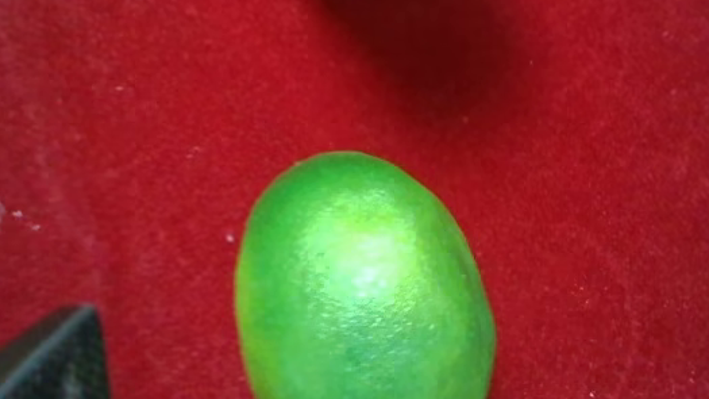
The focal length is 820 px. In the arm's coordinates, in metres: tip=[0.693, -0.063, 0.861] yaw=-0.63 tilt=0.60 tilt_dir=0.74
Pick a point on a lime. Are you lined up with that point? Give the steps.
Lime: pixel (363, 309)
Going straight down, the gripper lands at: (357, 336)
Error right in the image: about 0.001 m
Error up in the image: about 0.006 m
Image right, in the arm's axes = (cos(yaw), sin(yaw)) = (cos(-0.63), sin(-0.63)) = (0.808, -0.589)
Image up, in the arm's axes = (-sin(yaw), cos(yaw)) = (0.589, 0.808)
Move = error right * image right + error up * image up = 0.001 * (0.808, -0.589) + 0.006 * (0.589, 0.808) = (0.004, 0.004) m
Goal = tip + move = (0.693, -0.063) + (0.004, 0.004) = (0.697, -0.059) m
Length of the move = sqrt(0.004^2 + 0.004^2) = 0.006 m
Lined up (within 0.02 m)? 0.006 < 0.02, so yes
